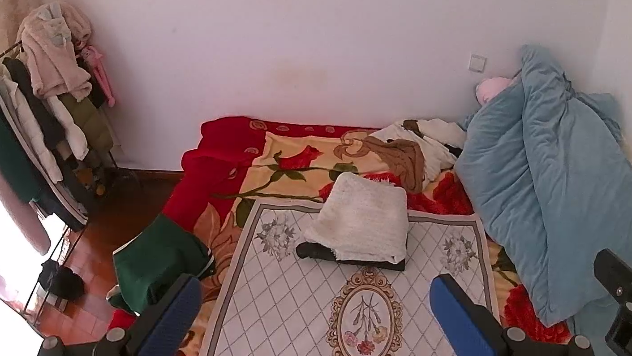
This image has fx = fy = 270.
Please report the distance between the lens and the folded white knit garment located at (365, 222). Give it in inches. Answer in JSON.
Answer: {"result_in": 29.5}
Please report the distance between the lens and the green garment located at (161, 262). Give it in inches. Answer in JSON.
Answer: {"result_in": 26.8}
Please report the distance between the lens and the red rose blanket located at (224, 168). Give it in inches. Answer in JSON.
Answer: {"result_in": 43.5}
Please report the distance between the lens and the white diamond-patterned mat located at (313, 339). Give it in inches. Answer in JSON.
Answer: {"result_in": 25.4}
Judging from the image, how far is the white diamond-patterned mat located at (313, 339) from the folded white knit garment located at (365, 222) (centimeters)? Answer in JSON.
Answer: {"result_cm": 34.9}
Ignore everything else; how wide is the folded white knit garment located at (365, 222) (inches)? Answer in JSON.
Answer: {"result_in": 10.4}
